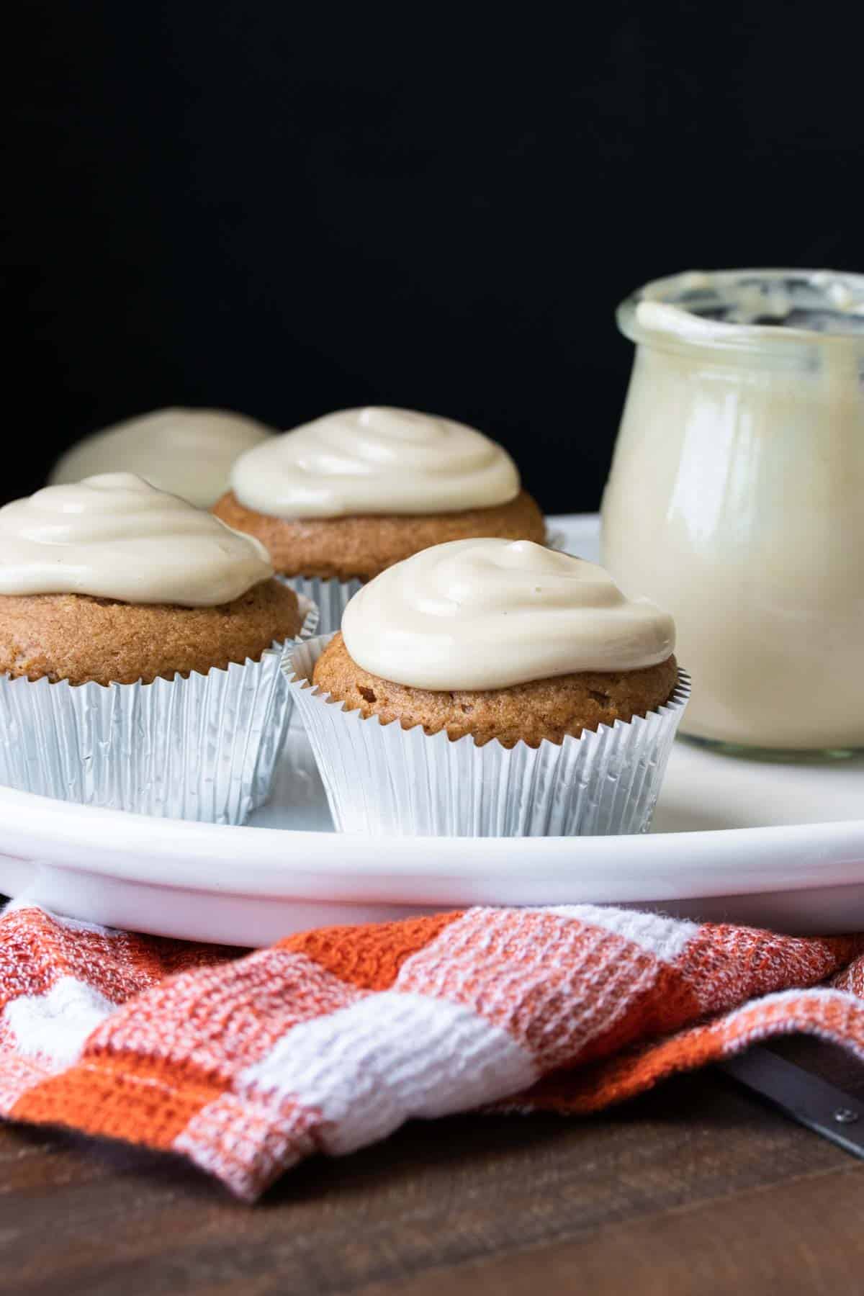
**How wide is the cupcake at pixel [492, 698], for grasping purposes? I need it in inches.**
2.8 inches

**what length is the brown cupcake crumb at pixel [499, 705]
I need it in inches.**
2.5 inches

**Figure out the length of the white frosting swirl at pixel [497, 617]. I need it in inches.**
2.3 inches

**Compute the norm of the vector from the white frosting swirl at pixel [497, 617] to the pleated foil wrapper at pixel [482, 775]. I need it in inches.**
1.2 inches

